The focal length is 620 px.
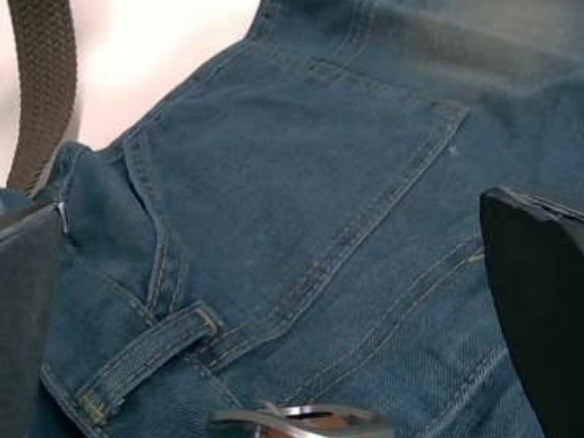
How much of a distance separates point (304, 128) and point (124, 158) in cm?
9.6

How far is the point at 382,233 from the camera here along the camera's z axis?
0.882ft

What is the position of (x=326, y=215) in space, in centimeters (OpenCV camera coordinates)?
(1.5, -0.2, 27.8)

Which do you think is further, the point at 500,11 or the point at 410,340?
the point at 500,11

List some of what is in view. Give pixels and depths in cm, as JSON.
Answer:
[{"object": "buckle", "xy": [301, 427], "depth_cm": 18.4}]

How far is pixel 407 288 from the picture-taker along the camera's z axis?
0.25m

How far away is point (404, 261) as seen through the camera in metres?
0.26

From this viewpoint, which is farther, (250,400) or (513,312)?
(250,400)

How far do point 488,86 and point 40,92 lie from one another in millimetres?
232

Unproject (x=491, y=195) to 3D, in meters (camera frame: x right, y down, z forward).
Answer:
(0.032, -0.004, 0.100)

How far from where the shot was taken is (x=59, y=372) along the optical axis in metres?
0.22

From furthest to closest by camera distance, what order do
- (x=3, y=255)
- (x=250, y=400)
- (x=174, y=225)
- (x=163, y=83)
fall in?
1. (x=163, y=83)
2. (x=174, y=225)
3. (x=250, y=400)
4. (x=3, y=255)

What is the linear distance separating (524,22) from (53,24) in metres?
0.28

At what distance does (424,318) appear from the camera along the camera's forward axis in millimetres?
237

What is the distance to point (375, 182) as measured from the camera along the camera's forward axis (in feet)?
0.95

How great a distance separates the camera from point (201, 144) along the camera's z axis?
320 mm

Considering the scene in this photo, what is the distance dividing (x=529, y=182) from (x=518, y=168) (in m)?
0.01

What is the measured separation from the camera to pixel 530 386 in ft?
0.28
